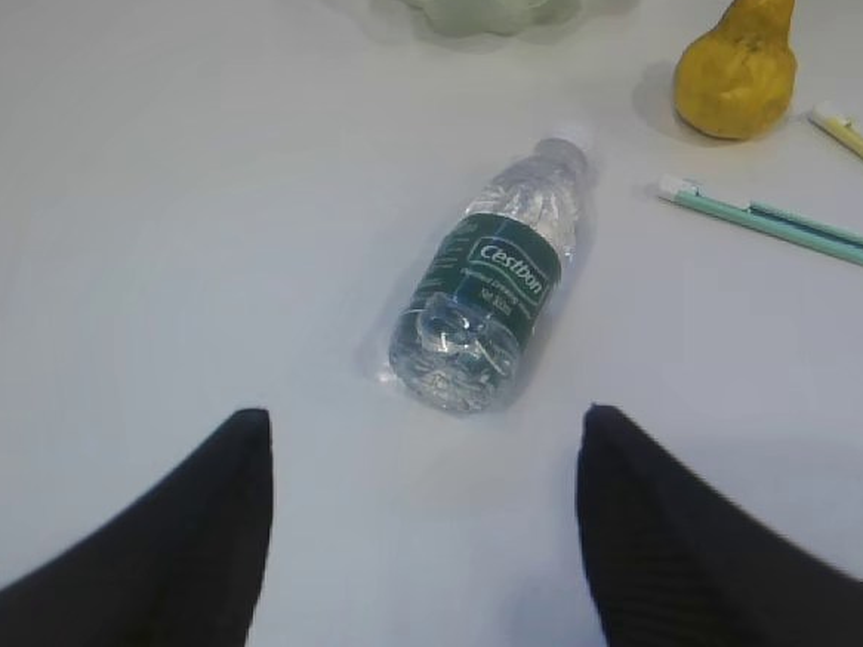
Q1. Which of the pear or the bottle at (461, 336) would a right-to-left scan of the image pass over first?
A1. the pear

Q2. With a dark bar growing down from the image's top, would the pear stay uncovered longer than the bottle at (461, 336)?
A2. no

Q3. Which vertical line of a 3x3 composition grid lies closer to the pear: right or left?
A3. right

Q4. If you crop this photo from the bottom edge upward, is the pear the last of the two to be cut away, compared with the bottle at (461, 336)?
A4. yes

